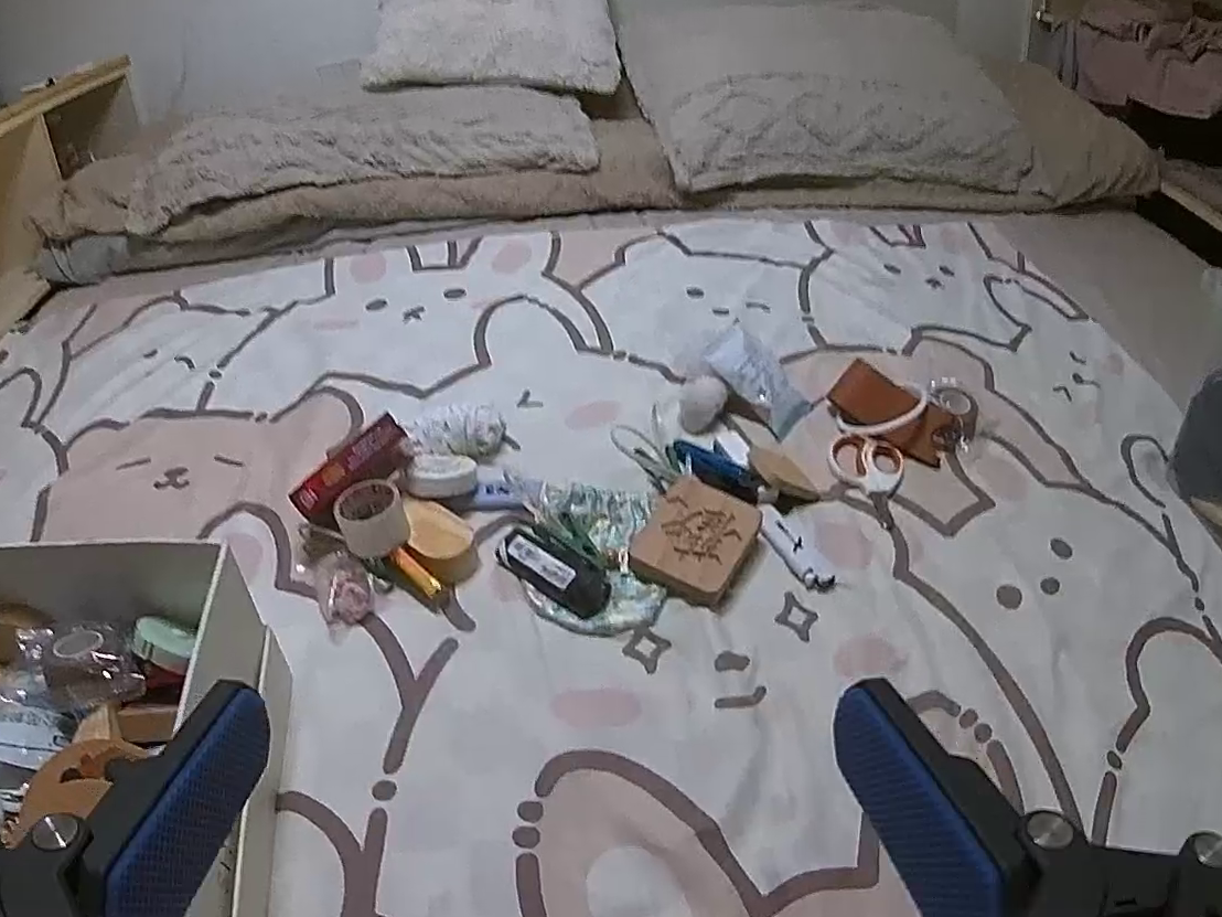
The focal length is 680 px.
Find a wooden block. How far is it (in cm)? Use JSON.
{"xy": [696, 539], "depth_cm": 41.3}
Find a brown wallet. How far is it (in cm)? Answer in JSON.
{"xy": [861, 395], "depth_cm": 51.0}
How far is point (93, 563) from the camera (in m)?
0.31
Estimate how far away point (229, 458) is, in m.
0.54
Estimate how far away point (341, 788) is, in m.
0.32
